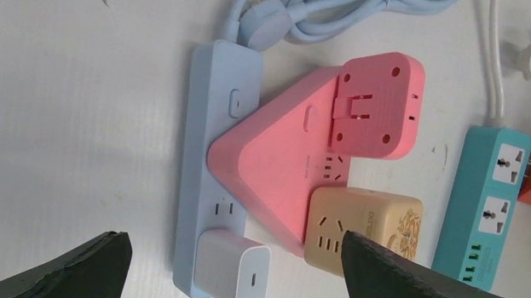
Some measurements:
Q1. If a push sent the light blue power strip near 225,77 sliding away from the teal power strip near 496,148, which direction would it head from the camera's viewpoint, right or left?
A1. Left

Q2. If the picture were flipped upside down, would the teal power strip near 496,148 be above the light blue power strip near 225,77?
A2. Yes

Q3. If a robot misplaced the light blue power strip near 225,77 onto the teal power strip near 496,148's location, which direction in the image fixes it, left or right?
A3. Left

